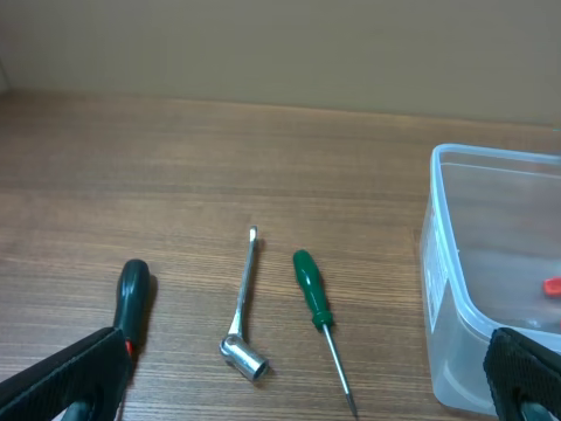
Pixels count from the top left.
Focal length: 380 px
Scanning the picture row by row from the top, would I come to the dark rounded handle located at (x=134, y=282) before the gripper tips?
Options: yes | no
yes

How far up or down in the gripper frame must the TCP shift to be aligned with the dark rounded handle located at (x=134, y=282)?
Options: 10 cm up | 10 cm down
10 cm down

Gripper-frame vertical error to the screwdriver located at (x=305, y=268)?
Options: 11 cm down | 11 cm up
11 cm down

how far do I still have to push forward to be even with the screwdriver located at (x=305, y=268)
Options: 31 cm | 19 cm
19 cm

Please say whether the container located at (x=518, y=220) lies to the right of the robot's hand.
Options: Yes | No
Yes

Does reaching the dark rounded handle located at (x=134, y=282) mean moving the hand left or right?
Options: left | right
left

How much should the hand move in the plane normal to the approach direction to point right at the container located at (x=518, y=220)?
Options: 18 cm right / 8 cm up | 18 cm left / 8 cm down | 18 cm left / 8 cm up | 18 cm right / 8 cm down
18 cm right / 8 cm down

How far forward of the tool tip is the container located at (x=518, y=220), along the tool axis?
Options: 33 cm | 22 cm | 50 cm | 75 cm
22 cm

